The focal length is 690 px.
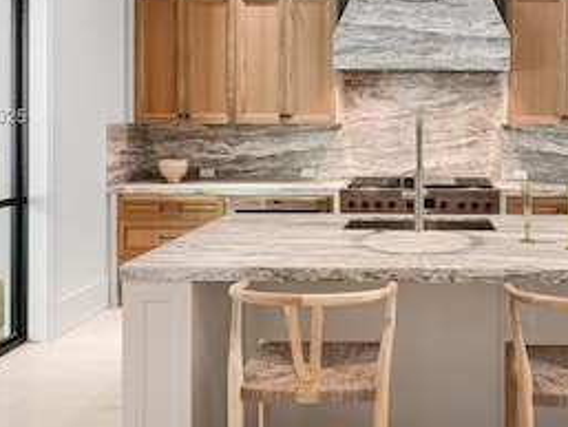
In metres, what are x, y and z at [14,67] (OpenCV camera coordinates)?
(-1.47, -0.85, 4.32)

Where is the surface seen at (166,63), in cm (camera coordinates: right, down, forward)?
(-79, -107, 512)

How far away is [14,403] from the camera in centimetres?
364

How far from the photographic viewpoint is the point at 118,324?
4.78 meters

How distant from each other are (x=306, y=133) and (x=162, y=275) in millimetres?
3139

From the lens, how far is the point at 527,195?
2415 mm

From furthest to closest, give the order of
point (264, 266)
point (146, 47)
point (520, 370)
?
point (146, 47)
point (264, 266)
point (520, 370)

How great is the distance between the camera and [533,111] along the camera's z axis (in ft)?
14.9

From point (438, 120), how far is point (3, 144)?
2754 mm

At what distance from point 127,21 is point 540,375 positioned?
13.4 feet

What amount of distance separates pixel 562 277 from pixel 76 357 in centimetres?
296

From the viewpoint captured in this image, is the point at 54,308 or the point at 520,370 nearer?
the point at 520,370

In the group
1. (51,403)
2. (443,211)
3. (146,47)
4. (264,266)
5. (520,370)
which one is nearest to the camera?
(520,370)

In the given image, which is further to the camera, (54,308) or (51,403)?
(54,308)

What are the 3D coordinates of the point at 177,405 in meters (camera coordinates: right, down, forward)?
(-0.30, 0.59, 2.43)

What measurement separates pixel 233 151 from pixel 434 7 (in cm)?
188

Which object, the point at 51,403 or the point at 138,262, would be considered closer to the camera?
the point at 138,262

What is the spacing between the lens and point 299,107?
494 cm

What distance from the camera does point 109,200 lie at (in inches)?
199

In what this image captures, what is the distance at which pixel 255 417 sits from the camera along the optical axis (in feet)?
9.21

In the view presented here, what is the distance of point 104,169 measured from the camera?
501cm

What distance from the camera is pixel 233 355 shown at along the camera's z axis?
6.83 ft

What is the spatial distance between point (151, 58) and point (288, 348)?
10.8ft
